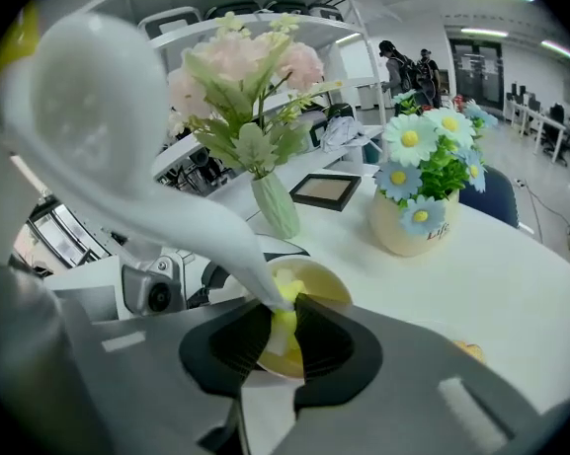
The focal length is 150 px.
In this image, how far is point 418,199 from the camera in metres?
0.083

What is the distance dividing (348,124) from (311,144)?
28.5 centimetres

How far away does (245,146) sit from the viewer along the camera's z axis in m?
0.125

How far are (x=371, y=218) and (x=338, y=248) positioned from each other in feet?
0.222

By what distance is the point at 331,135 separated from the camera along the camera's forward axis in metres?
0.852

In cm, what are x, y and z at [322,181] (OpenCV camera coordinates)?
(9.4, -11.7, 35.9)

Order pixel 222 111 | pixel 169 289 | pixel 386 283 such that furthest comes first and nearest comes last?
pixel 386 283
pixel 222 111
pixel 169 289

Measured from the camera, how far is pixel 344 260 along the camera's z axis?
20.4 centimetres

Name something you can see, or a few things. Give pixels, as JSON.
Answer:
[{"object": "cup", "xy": [329, 281]}, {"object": "brush", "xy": [148, 174]}]

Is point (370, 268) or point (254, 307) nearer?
point (254, 307)

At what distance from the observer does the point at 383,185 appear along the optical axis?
101 millimetres

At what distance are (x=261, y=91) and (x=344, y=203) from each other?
23.4cm

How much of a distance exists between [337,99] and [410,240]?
1665mm

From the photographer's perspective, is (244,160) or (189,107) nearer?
(189,107)

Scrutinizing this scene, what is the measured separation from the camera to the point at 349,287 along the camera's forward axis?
17.4 centimetres

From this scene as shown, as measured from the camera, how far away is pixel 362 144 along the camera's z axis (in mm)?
833

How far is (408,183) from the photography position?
9.2 cm

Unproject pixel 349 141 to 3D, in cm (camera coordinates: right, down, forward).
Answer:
(40.6, -54.4, 82.3)
